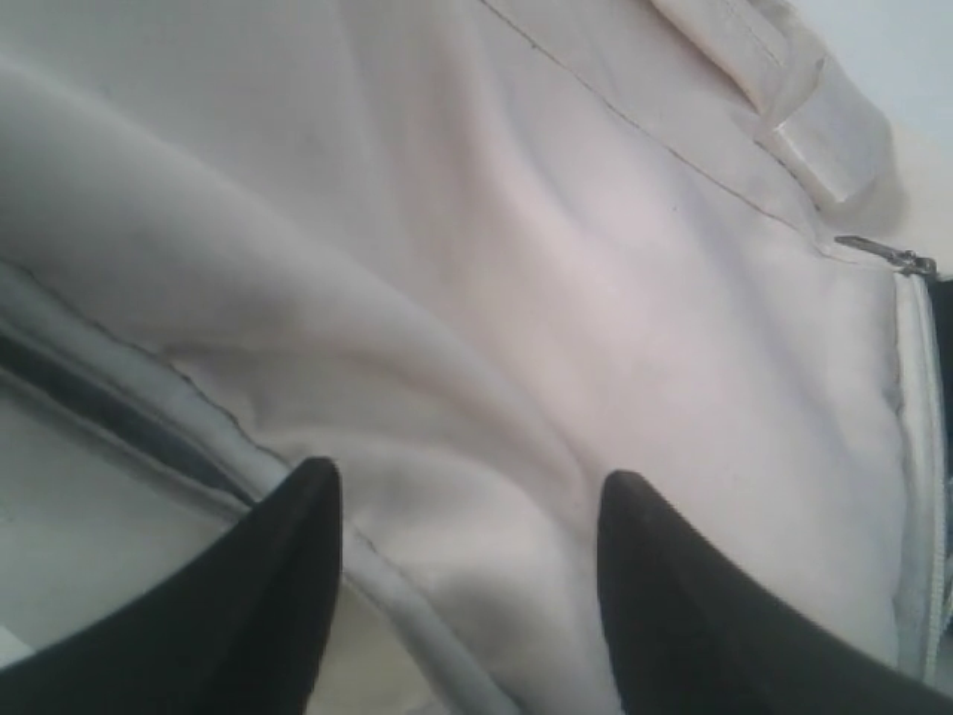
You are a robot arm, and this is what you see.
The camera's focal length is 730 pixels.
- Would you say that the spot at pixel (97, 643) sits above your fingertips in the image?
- No.
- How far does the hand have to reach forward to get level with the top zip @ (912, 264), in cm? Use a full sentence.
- The gripper's remaining advance to be level with the top zip @ (912, 264) is 14.2 centimetres.
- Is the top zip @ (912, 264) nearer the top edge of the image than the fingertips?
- Yes.
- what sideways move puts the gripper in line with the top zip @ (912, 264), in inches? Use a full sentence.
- Measured sideways from the fingers, the position of the top zip @ (912, 264) is 6.0 inches to the right.
